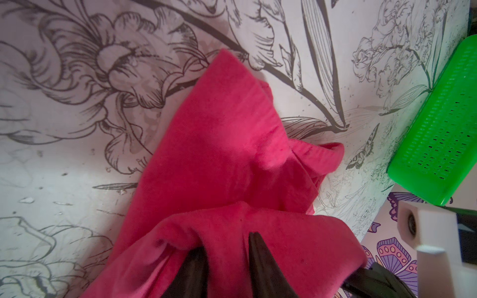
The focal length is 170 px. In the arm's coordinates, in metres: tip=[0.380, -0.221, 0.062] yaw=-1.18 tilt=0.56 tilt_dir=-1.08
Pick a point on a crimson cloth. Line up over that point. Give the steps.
Crimson cloth: pixel (231, 180)
Where the gripper would land: (199, 191)
Offset right in the picture ≈ 0.024 m
Offset up in the picture ≈ 0.005 m
Picture right, in the arm's axes = (cos(yaw), sin(yaw)) = (cos(-1.18), sin(-1.18)) = (0.381, -0.925)
Picture up, in the arm's axes = (-sin(yaw), cos(yaw)) = (0.925, 0.381)
Move = offset right * picture right + offset up * picture up = 0.024 * (0.381, -0.925) + 0.005 * (0.925, 0.381) = (0.014, -0.020) m
Goal = tip + move = (0.380, -0.221) + (0.014, -0.020) = (0.394, -0.241) m
Distance to move = sqrt(0.014^2 + (-0.020)^2) = 0.024 m
Lined up before the move (within 0.02 m)? 0.024 >= 0.02, so no
